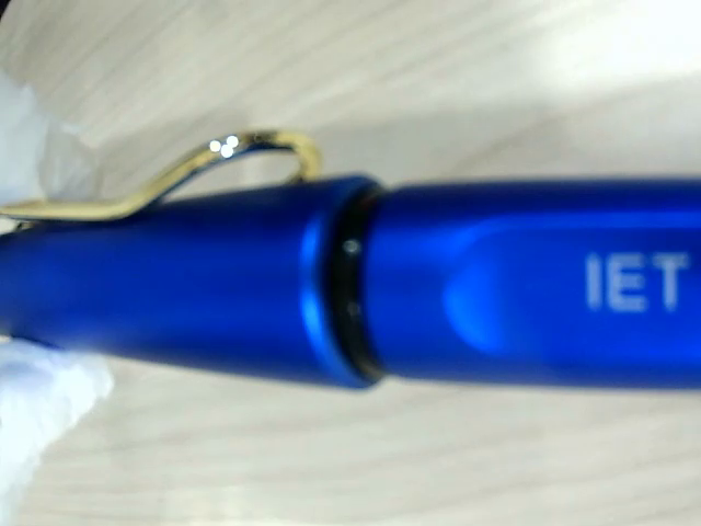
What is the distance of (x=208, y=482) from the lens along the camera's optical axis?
7.3 cm

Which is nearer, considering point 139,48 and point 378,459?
point 378,459

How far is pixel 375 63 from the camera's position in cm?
6.9

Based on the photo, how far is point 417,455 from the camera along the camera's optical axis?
0.061 meters

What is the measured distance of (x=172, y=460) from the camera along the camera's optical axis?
77mm

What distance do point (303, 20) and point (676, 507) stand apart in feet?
0.228

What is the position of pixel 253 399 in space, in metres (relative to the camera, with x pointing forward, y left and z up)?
(0.071, 0.014, -0.014)

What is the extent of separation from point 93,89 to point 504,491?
0.323 ft

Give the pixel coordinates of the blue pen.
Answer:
(362, 284)

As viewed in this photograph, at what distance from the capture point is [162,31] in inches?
3.75

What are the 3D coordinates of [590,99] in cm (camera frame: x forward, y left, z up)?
(5.6, -1.9, 1.6)

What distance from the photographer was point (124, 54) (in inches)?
3.98

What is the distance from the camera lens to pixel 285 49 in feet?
0.254

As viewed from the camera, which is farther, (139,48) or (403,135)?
(139,48)

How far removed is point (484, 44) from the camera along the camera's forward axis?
6.2 cm

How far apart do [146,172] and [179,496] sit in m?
0.047

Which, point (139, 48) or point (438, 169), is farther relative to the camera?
point (139, 48)
